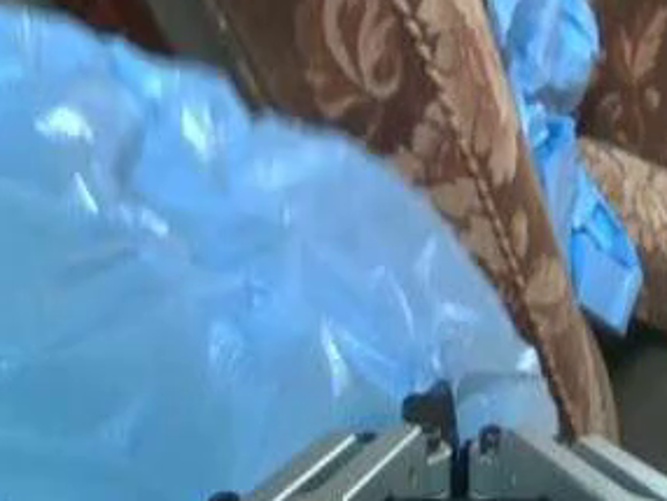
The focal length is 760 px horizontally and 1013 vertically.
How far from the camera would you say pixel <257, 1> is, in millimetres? ~739 mm
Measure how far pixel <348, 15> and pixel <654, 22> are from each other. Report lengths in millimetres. ~929 mm
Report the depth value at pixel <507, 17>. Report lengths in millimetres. ~1136 mm
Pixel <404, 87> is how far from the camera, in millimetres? ~788 mm
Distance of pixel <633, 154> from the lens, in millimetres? ~1525 mm
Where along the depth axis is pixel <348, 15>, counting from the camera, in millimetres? ~748 mm
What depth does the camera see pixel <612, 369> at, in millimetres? ~1312 mm
